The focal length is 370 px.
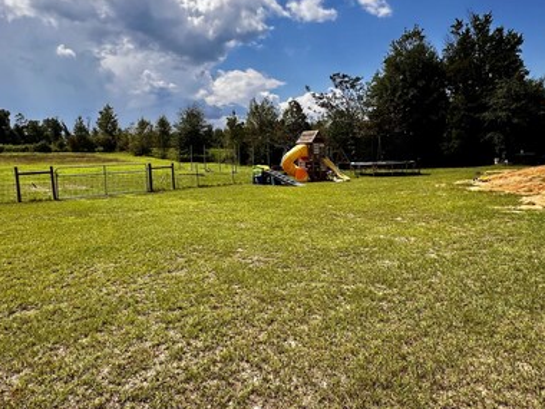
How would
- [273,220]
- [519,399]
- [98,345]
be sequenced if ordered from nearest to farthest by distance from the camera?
[519,399], [98,345], [273,220]

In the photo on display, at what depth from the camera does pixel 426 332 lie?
3457 mm

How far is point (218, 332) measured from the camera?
3.65 m

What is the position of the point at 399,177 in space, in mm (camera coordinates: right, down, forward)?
(7234, -1620, 20475)

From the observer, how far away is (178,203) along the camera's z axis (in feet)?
41.5

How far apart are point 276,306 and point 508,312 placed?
2409 mm

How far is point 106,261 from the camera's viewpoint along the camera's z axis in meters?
5.92

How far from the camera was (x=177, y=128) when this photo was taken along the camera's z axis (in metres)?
48.4

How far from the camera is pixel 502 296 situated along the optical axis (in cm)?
415

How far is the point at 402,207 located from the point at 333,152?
18.7 m

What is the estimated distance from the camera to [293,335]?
3.55 m

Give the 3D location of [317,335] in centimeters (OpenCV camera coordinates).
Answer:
(43, 120, 351)

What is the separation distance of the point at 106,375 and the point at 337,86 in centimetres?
3123

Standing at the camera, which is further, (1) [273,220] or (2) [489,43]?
(2) [489,43]

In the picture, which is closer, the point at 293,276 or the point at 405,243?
the point at 293,276

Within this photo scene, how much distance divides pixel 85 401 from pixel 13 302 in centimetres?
243

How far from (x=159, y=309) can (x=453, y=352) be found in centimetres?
296

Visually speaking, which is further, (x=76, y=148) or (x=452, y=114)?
(x=76, y=148)

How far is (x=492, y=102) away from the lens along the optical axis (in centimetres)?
2705

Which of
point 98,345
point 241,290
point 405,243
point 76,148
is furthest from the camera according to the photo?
point 76,148

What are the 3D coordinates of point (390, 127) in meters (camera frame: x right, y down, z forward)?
(9.92, -6.55, 29.81)

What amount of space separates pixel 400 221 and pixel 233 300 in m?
5.15

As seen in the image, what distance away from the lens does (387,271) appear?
5071 millimetres
